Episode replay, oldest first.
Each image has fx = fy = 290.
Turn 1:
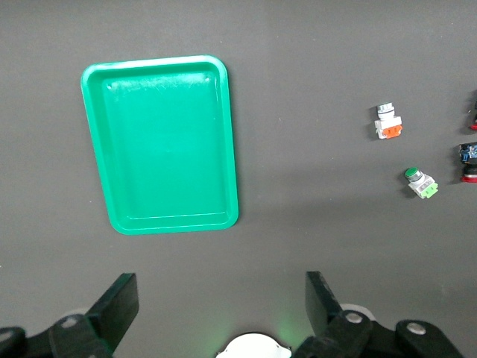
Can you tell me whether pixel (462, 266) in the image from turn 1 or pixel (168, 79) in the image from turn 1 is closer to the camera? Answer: Pixel (168, 79) in the image from turn 1 is nearer.
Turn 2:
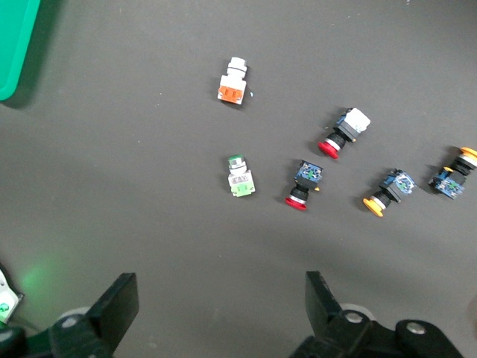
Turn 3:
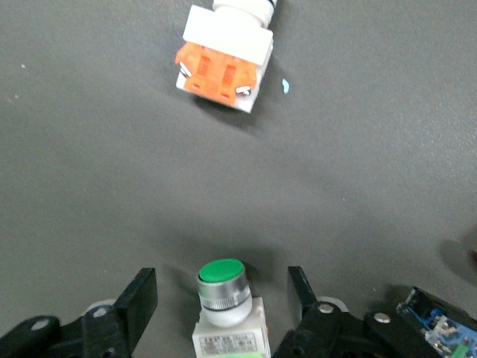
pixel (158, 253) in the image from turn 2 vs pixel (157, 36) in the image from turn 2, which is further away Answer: Pixel (158, 253) in the image from turn 2, by depth.
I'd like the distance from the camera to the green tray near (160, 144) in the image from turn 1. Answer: Roughly 57.0 cm from the viewpoint.
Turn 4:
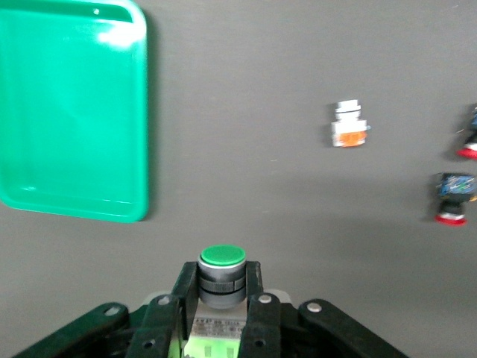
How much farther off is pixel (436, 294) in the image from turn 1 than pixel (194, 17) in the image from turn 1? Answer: I'd say 15.4 cm.
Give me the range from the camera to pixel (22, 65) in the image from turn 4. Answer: It's 44.3 cm away.
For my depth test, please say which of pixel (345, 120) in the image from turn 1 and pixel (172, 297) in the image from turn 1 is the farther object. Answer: Looks like pixel (172, 297) in the image from turn 1.
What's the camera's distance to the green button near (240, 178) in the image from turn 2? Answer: Close to 46.2 cm.
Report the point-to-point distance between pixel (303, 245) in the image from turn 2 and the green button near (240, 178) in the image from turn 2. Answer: Around 17.2 cm.
